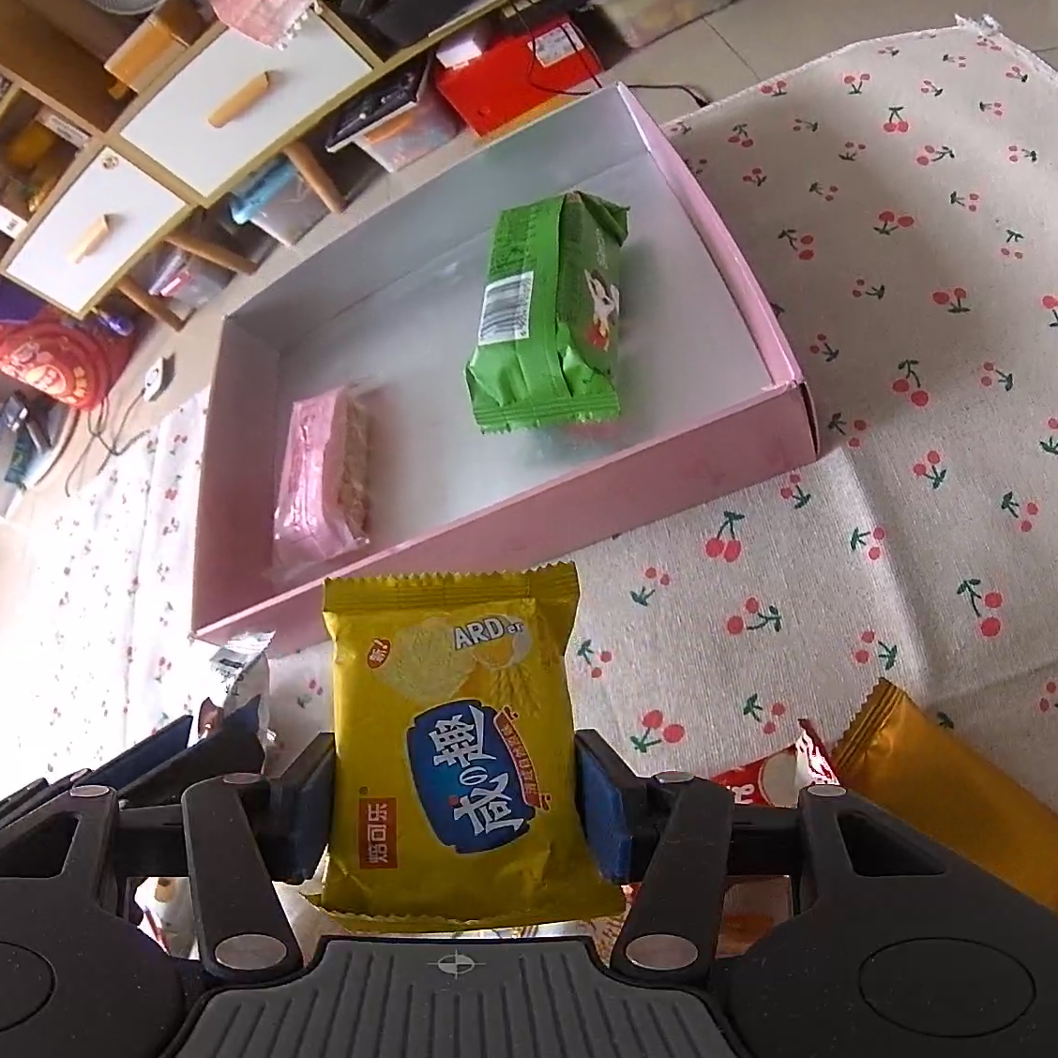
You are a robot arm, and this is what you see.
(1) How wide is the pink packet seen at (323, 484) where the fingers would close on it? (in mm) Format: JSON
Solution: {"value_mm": 38}
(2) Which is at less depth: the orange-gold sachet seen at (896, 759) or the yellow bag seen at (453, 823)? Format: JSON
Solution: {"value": "yellow bag"}
